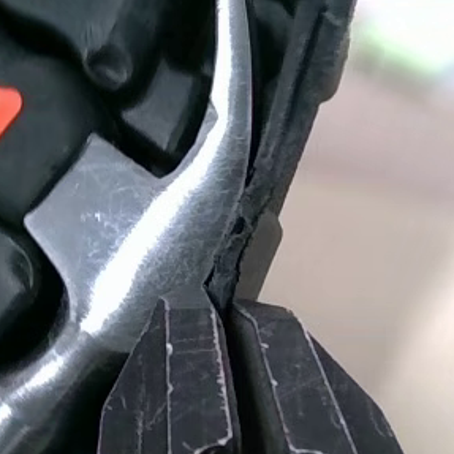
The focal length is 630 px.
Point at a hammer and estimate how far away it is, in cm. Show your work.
Location: (136, 258)
Opposite edges: (68, 172), (208, 272)
Size in the image = √((208 - 68)² + (272 - 172)²) = 172 px
Physical size ≈ 3.1 cm
Distance from the camera = focal length · physical size / size in the image = 630 · 3.1 / 172 = 11.4 cm
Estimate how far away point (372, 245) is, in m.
0.206
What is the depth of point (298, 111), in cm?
11.0
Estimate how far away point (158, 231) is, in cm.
10.9
